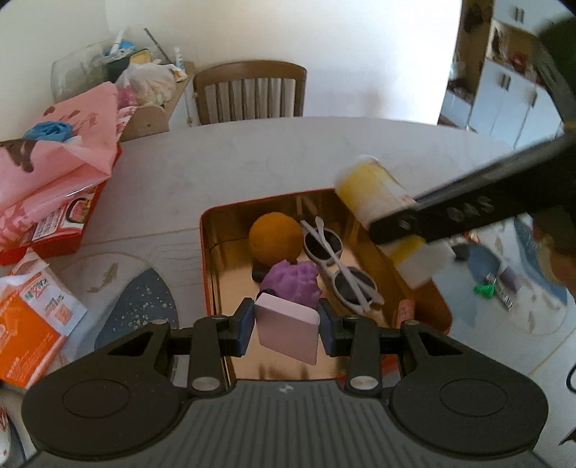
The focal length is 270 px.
Tell me the distance from the viewpoint to the flat pale-pink rectangular block at (x=288, y=333). Report lengths in centimeters. Tell me briefly. About 13.8 cm.
The point at (x=293, y=186) is how far from the camera? Report lengths in centimeters. Tell me briefly. Maybe 38.2 cm.
Say the depth of the point at (x=154, y=397). Report lengths in centimeters. Tell me briefly. I'd say 5.0 cm.
Estimate the distance from the camera to the point at (x=202, y=378). Report lengths in centimeters. Tell me briefly. The depth is 6.0 cm.
Between the point at (x=418, y=346) and the flat pale-pink rectangular block at (x=288, y=333), what's the distance? Report lengths in centimeters. Tell me briefly. Around 7.8 cm, point to point.
The point at (x=400, y=142) is how far from the point at (x=154, y=397)? Report lengths in centimeters. Tell me briefly. 57.0 cm
